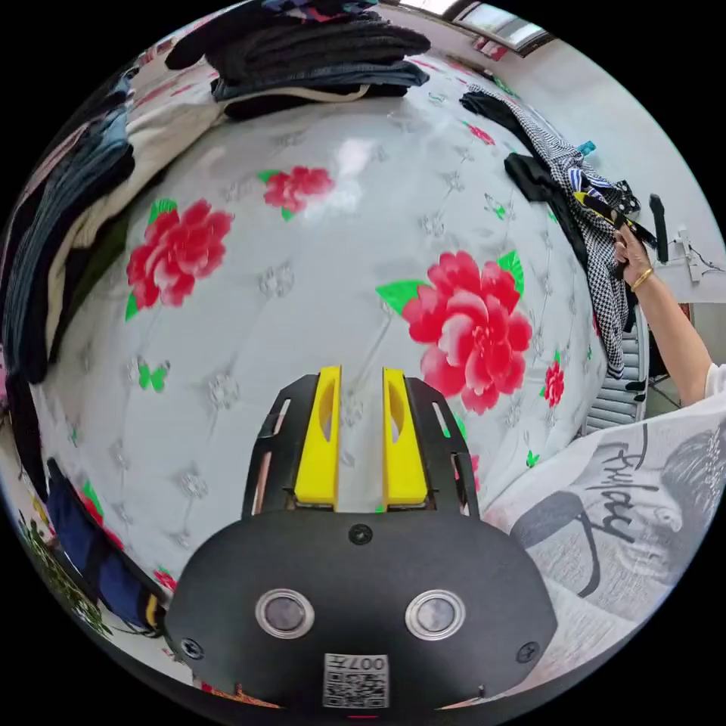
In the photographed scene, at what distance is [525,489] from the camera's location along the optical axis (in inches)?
9.79

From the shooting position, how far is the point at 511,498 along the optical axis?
248 millimetres

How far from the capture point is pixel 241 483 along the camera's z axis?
0.182 m

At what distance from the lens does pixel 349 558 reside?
0.131 feet

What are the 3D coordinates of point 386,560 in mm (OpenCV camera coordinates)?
(5, 47, 40)

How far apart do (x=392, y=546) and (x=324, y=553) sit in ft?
0.056

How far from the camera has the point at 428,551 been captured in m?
0.041

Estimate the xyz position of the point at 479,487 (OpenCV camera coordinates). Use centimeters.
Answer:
(15.5, 16.0, 24.0)

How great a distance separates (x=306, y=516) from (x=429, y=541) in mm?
34

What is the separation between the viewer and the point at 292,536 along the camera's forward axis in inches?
1.71

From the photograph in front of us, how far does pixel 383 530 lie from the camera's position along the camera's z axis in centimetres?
4.7

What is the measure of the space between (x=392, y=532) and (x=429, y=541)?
0.010m

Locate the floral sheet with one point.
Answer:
[318, 302]

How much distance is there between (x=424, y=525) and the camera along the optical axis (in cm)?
4.7

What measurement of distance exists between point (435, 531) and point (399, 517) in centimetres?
1.1
